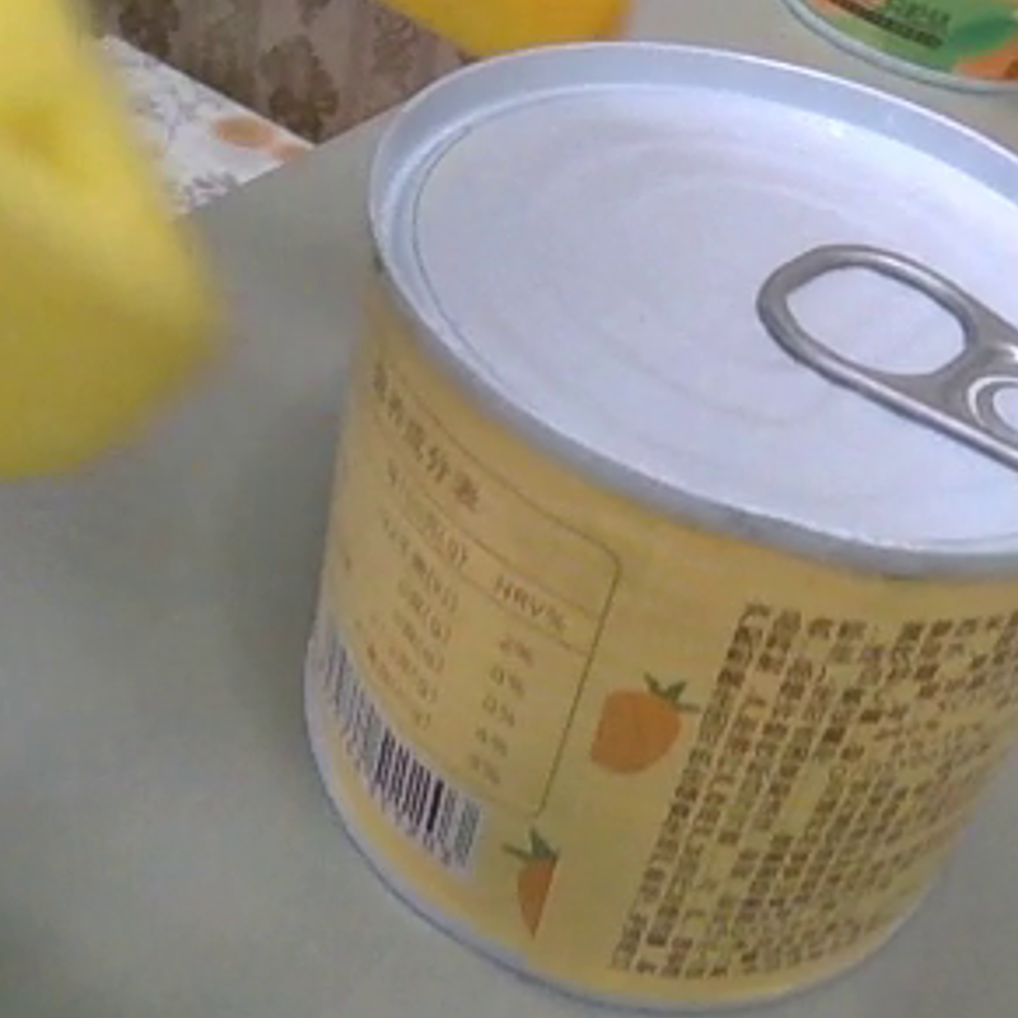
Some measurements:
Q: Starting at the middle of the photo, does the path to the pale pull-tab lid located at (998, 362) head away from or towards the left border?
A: away from
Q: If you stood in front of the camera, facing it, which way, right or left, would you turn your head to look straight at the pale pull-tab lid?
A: left
